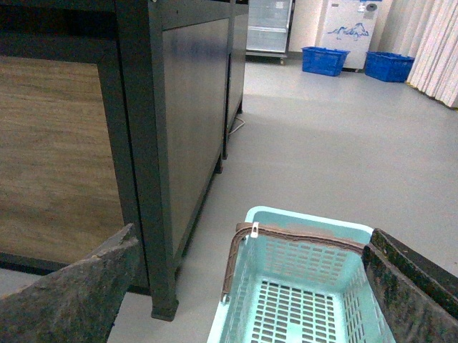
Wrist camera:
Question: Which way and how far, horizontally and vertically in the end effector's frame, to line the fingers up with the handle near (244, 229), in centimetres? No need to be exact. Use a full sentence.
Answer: The in-plane displacement from the gripper axis to the handle near (244, 229) amounts to 2 cm to the right and 24 cm down.

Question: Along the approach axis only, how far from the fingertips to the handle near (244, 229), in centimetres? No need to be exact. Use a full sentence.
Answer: The gripper's remaining advance to be level with the handle near (244, 229) is 28 cm.

